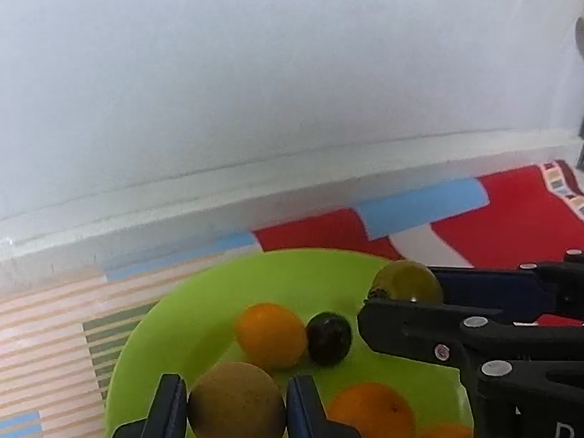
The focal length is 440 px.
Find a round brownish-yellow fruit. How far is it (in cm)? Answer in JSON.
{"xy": [236, 411], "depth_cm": 10.5}
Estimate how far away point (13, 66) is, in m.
0.196
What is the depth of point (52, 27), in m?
0.192
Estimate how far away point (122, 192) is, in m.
0.271
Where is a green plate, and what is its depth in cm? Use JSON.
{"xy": [147, 354], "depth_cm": 22.1}
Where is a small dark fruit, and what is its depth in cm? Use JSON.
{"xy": [328, 337], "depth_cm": 22.2}
